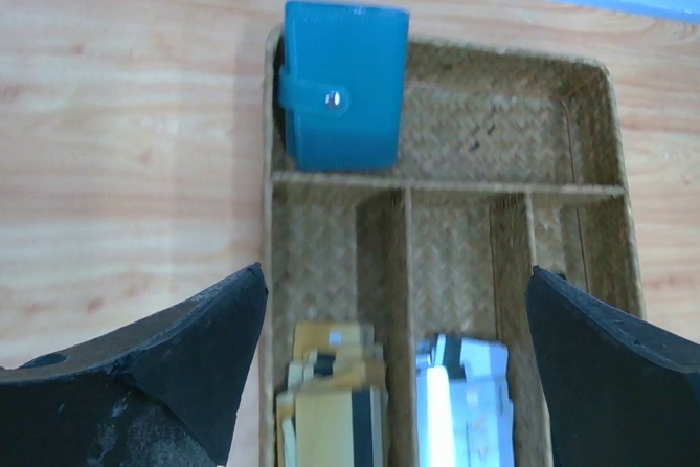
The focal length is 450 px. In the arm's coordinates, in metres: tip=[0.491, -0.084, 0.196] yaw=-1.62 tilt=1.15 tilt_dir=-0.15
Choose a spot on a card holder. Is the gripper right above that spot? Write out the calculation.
Card holder: pixel (341, 75)
Spot straight below the gripper: (339, 308)
Gap right in the image: about -0.012 m
Gap up in the image: about 0.142 m
Image right, in the arm's axes = (cos(yaw), sin(yaw)) = (cos(-1.62), sin(-1.62)) = (-0.049, -0.999)
Image up, in the arm's axes = (-sin(yaw), cos(yaw)) = (0.999, -0.049)
Move = gap right * image right + gap up * image up = -0.012 * (-0.049, -0.999) + 0.142 * (0.999, -0.049) = (0.142, 0.005) m
Target = tip + move = (0.491, -0.084) + (0.142, 0.005) = (0.633, -0.079) m
Distance to move = sqrt(0.142^2 + 0.005^2) = 0.142 m
Lined up (within 0.02 m)? 0.142 >= 0.02, so no
